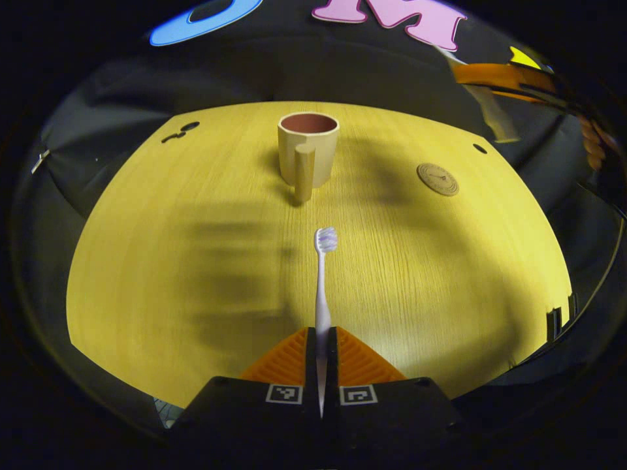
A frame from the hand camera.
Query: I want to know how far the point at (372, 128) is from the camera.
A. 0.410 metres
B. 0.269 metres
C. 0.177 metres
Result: A
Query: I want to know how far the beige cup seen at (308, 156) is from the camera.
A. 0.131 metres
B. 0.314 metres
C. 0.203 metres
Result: C
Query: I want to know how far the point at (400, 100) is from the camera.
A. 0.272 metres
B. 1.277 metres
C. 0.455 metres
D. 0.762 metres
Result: C
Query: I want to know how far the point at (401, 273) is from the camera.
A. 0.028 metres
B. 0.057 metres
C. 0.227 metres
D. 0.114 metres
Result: C
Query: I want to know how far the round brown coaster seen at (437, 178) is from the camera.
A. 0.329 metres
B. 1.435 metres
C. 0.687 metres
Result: A
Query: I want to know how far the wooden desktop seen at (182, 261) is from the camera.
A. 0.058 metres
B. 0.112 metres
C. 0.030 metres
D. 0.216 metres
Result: D
